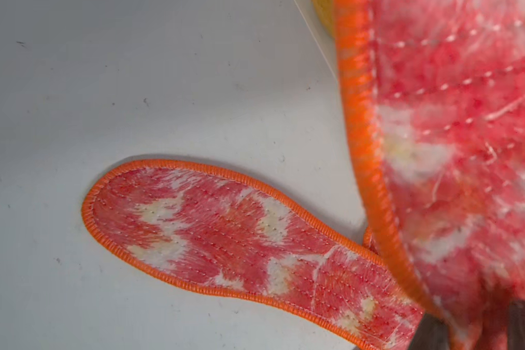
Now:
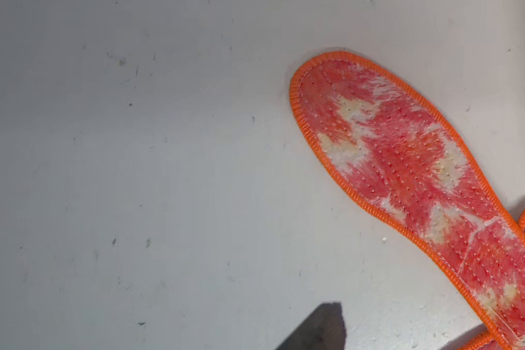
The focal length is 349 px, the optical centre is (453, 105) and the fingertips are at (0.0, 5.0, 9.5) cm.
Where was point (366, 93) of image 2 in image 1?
[165, 190]
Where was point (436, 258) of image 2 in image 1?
[286, 306]
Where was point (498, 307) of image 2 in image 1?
[360, 323]
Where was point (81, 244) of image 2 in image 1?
out of view
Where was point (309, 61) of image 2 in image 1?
[95, 185]
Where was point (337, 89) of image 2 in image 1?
[133, 200]
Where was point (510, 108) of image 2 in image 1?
[328, 140]
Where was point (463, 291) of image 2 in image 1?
[321, 323]
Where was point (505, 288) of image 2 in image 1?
[362, 304]
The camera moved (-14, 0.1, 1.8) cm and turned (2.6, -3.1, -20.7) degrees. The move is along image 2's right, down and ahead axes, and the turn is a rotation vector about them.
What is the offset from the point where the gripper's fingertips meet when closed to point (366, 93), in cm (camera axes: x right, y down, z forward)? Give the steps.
Match in image 1: (165, 190)
Lens distortion: small
Corrected for the turn = (165, 190) rotated by (-2.6, 3.1, 20.7) degrees = (180, 102)
Shift in x = 180 - 366 = -186 px
Pixels from centre = 180 - 453 = -273 px
Depth = (focal length * move right - pixels from centre * move ahead) / shift = (349 * (-14) - (-273) * 1.8) / (-186) = (-4886 - (-491.4)) / (-186) = -4394.6 / (-186) = 23.6 cm
Right of the camera = (x - centre x) * depth / focal length = (366 - 453) * 23.6 / 349 = -5.9 cm
Down from the camera = (y - centre y) * depth / focal length = (93 - 105) * 23.6 / 349 = -0.8 cm
Offset = (right, down, depth) - fingertips = (-5.9, -0.8, 23.6) - (0.0, 5.0, 9.5) = (-5.9, -5.8, 14.1) cm
Between the fingers? no
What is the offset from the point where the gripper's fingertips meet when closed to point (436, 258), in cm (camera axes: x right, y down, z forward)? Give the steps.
Match in image 1: (286, 306)
Lens distortion: small
Corrected for the turn = (286, 306) rotated by (-2.6, 3.1, 20.7) degrees = (243, 252)
Shift in x = 243 - 436 = -193 px
Pixels from centre = 243 - 453 = -210 px
Depth = (focal length * move right - pixels from centre * move ahead) / shift = (349 * (-14) - (-210) * 1.8) / (-193) = (-4886 - (-378)) / (-193) = -4508 / (-193) = 23.4 cm
Right of the camera: about -1.2 cm
Down from the camera: about 9.6 cm
Offset = (right, down, depth) - fingertips = (-1.2, 9.6, 23.4) - (0.0, 5.0, 9.5) = (-1.2, 4.6, 13.9) cm
Between the fingers? no
